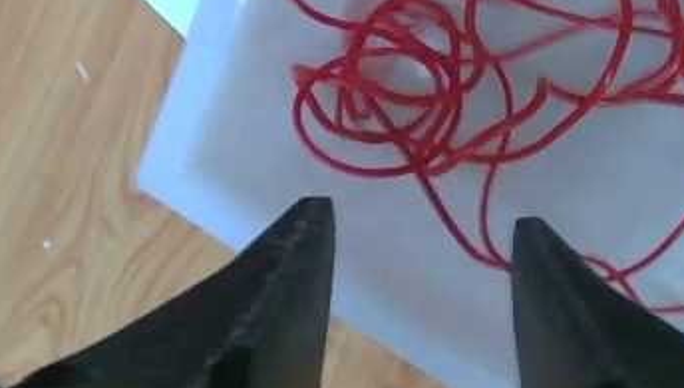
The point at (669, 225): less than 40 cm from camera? yep
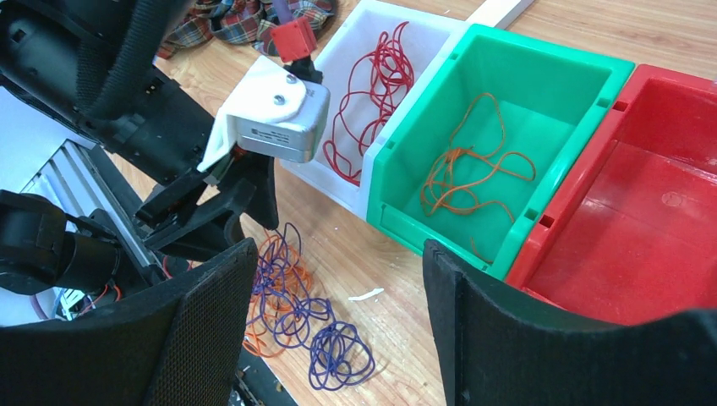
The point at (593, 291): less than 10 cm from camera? nope
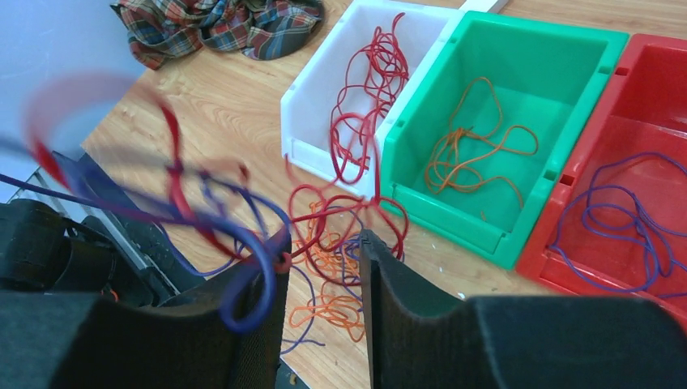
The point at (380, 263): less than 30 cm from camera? yep
